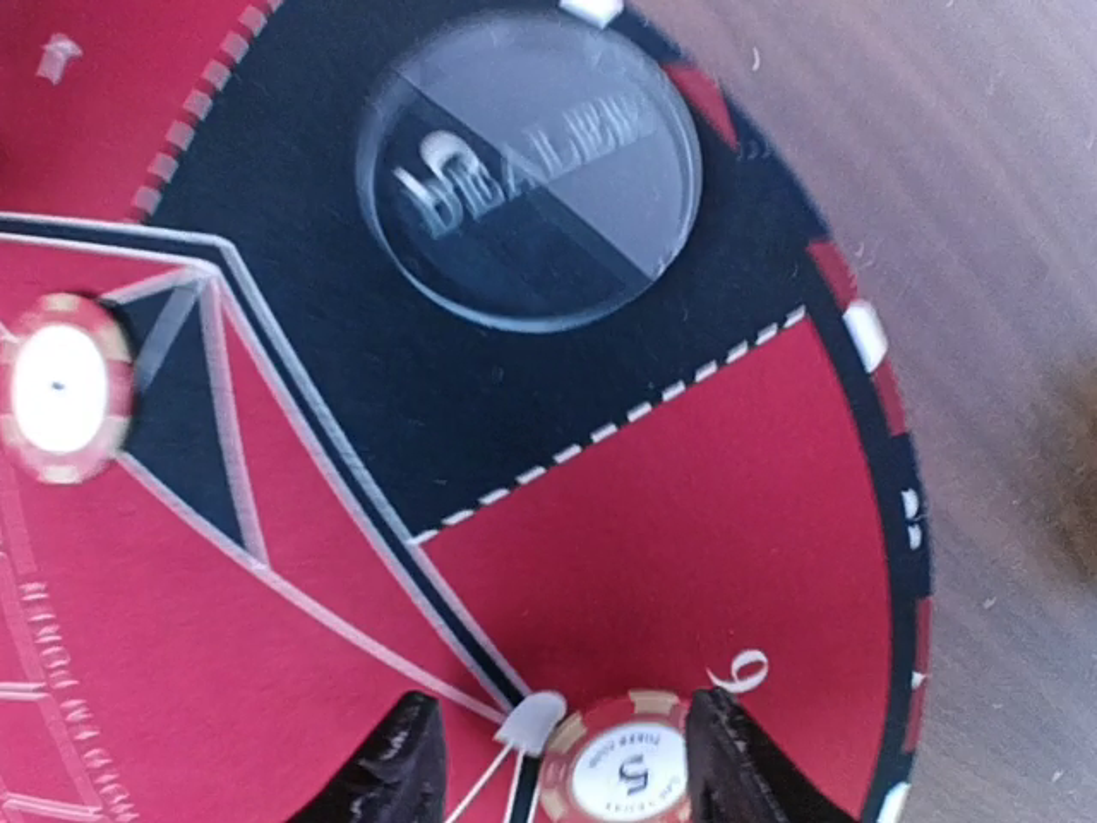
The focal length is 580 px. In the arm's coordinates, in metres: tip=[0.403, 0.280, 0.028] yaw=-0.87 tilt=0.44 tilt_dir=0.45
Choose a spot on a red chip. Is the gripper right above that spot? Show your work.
Red chip: at (65, 403)
Where the gripper would land: (557, 687)
Gap right in the picture: about -0.103 m
Gap up in the picture: about 0.057 m
Picture right, in the arm's axes = (cos(yaw), sin(yaw)) = (cos(-0.87), sin(-0.87)) = (0.645, -0.764)
Picture up, in the arm's axes = (-sin(yaw), cos(yaw)) = (0.764, 0.645)
Move = gap right * picture right + gap up * picture up = -0.103 * (0.645, -0.764) + 0.057 * (0.764, 0.645) = (-0.023, 0.115) m
New position = tip + move = (0.403, 0.280) + (-0.023, 0.115) = (0.380, 0.395) m
Distance to move = sqrt((-0.023)^2 + 0.115^2) = 0.117 m
Lined up (within 0.02 m)? 0.117 >= 0.02, so no
